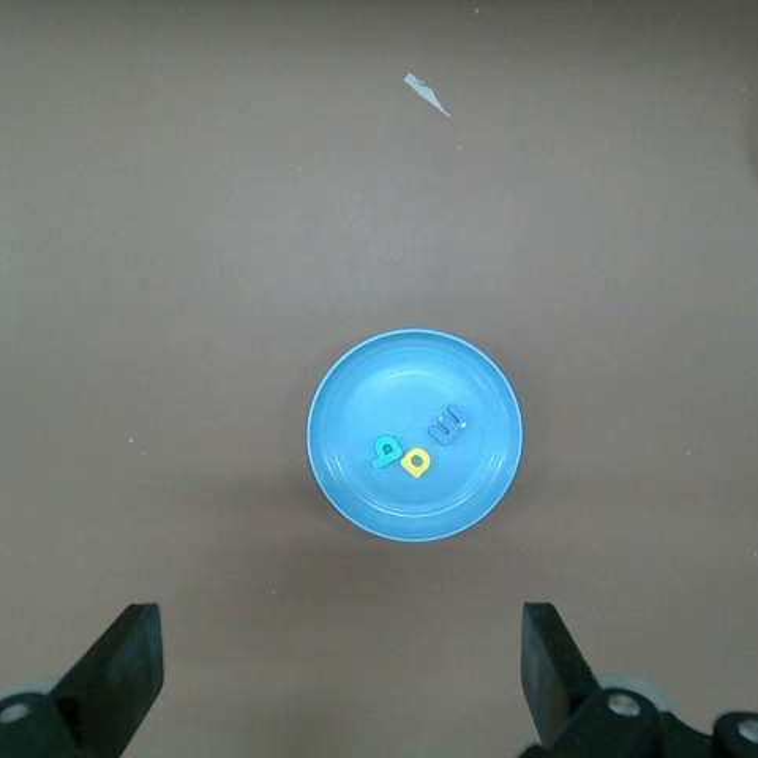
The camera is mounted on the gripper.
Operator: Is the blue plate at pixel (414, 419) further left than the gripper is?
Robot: no
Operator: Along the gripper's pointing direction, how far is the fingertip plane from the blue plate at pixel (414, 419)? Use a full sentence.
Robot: The forward distance from the fingertips along the gripper's axis to the blue plate at pixel (414, 419) is 41.5cm.
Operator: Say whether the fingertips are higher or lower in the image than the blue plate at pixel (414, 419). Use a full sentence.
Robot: In the image, the fingertips appear lower than the blue plate at pixel (414, 419).
